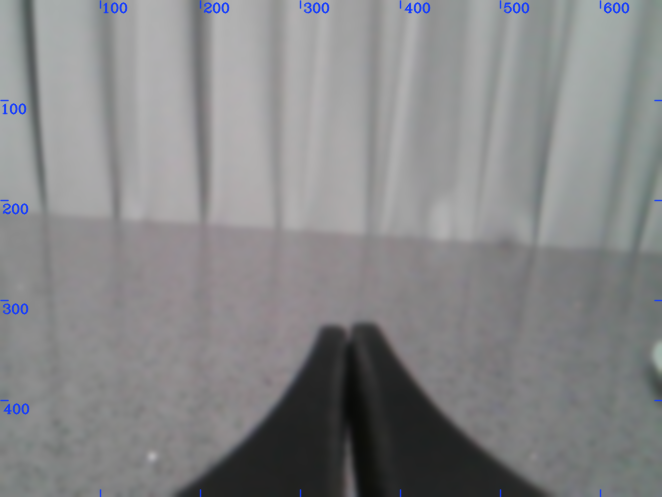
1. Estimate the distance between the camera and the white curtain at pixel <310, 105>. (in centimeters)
72.0
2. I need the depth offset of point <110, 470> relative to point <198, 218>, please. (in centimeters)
-49.9
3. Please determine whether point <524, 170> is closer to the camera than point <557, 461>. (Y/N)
N.
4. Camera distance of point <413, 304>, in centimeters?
51.9
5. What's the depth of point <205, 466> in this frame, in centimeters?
28.3
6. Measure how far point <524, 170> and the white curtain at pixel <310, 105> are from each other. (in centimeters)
32.4
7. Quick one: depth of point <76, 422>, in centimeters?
31.3
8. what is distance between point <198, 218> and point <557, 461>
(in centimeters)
59.1
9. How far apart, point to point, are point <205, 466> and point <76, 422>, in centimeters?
9.1
